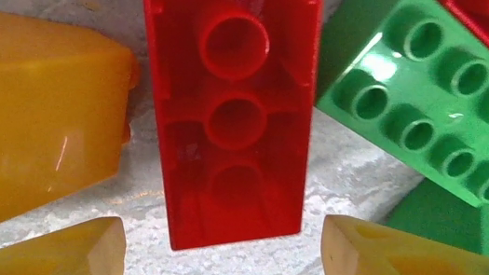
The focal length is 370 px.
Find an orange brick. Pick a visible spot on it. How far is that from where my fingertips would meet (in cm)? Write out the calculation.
Where the fingertips would meet: at (222, 236), depth ≈ 9.3 cm
Orange brick: at (17, 117), depth ≈ 6.0 cm
Forward = object depth - fingertip depth = 6.0 - 9.3 = -3.3 cm
Right of the fingertips ≈ -3.4 cm
Down from the fingertips ≈ -3.2 cm
Total distance = √(forward² + right² + down²) = √((-3.3)² + (-3.4)² + (-3.2)²) = 5.7 cm
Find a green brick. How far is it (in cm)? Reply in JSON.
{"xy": [417, 109], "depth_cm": 8.3}
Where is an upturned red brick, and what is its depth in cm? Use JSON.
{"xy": [231, 113], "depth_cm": 7.8}
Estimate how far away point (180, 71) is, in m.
0.07
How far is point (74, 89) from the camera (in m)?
0.07
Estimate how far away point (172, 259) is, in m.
0.12
